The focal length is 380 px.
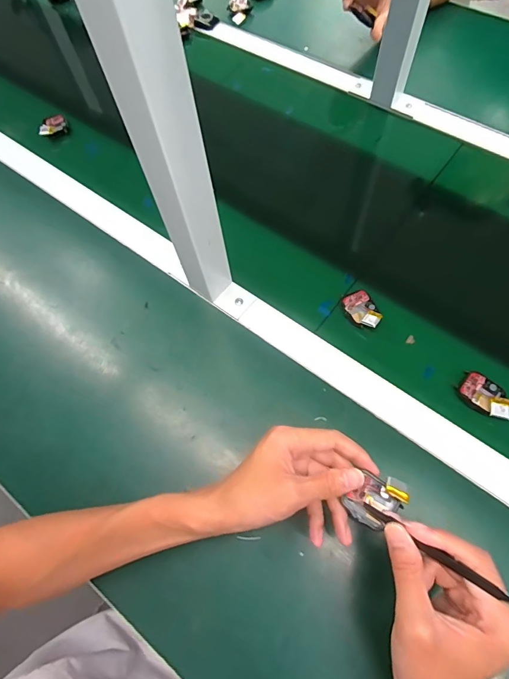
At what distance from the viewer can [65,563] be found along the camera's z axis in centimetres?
33.0

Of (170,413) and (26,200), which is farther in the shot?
(26,200)

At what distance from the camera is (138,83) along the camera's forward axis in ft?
0.78

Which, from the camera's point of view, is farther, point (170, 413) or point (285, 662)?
point (170, 413)

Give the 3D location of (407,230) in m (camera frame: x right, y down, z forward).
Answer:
(0.435, -0.307, 1.076)

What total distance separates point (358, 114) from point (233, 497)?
706 mm

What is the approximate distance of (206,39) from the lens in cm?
72.9

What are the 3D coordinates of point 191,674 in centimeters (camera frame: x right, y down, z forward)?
(-5.5, 29.2, 33.9)

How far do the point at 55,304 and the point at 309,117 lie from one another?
1.662 ft

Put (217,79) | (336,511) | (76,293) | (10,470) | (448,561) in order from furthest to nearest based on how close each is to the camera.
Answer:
(217,79)
(76,293)
(10,470)
(336,511)
(448,561)

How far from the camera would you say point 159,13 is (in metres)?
0.22

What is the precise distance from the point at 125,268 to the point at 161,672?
0.47 meters

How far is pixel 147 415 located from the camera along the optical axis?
1.440 ft

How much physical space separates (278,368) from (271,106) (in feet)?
1.45

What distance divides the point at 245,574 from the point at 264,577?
0.059 ft

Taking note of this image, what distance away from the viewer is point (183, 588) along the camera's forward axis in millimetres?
357

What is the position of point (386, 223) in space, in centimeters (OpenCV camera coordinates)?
(38.1, -33.5, 109.5)

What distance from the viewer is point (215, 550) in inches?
14.41

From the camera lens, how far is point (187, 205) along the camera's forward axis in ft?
1.11

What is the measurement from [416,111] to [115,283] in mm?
530

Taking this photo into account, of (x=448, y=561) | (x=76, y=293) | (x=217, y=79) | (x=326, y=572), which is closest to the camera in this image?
(x=448, y=561)

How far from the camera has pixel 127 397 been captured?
0.45m
